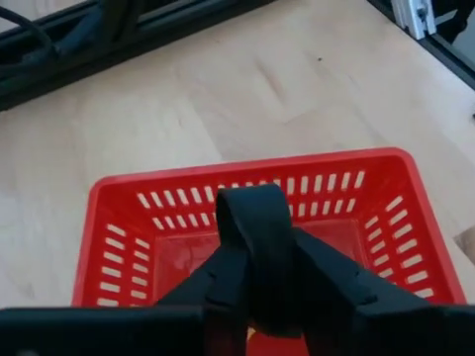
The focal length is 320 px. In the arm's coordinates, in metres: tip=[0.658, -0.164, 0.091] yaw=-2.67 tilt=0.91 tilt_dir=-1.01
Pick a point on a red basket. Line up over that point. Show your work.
Red basket: pixel (359, 206)
Spot straight below the gripper: (269, 236)
Error right in the image: about 0.049 m
Error up in the image: about 0.039 m
Image right, in the arm's axes = (cos(yaw), sin(yaw)) = (cos(-2.67), sin(-2.67)) = (-0.891, -0.454)
Image up, in the arm's axes = (-sin(yaw), cos(yaw)) = (0.454, -0.891)
Move = error right * image right + error up * image up = 0.049 * (-0.891, -0.454) + 0.039 * (0.454, -0.891) = (-0.026, -0.057) m
Target = tip + move = (0.658, -0.164) + (-0.026, -0.057) = (0.632, -0.221) m
Distance to move = sqrt((-0.026)^2 + (-0.057)^2) = 0.063 m
Lined up before moving (within 0.02 m)? 0.063 >= 0.02, so no
